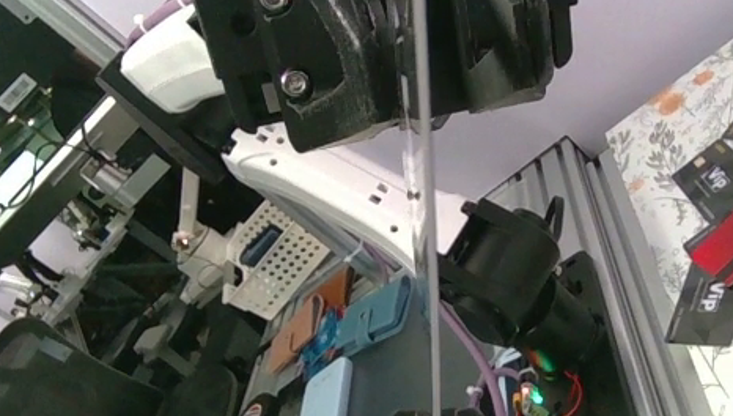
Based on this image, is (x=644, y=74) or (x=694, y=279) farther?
(x=644, y=74)

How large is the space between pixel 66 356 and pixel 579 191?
208.5 cm

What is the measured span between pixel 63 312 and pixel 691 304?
3.40m

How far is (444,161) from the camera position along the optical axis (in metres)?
0.81

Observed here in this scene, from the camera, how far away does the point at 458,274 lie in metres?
0.46

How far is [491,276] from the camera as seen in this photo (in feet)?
1.51

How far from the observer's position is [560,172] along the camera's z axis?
0.73 meters

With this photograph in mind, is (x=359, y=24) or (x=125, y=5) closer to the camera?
(x=359, y=24)

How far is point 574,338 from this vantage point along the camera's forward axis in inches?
19.61

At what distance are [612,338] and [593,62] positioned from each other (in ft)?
1.10

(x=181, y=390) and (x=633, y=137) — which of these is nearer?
(x=633, y=137)

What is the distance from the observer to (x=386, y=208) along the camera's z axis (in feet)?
1.59

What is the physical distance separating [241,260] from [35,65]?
391 mm

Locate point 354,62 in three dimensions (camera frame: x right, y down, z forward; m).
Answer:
(-0.002, -0.025, 0.117)

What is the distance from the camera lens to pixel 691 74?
662 millimetres

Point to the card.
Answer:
[430, 210]

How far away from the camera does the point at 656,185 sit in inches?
23.38

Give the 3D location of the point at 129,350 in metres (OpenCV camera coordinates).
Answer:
(-0.988, 0.600, 2.957)
